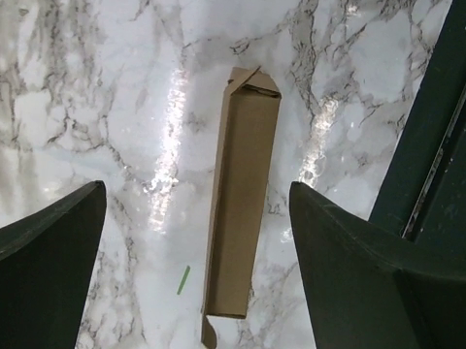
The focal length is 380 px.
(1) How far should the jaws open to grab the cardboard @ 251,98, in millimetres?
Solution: Approx. 26 mm.
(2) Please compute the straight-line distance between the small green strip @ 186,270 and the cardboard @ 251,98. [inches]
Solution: Approx. 7.1 in.
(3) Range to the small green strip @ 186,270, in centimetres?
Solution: Approx. 30.5 cm.
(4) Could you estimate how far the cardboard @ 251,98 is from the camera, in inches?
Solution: Approx. 7.1 in.
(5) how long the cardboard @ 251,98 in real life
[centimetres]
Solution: Approx. 13.7 cm.
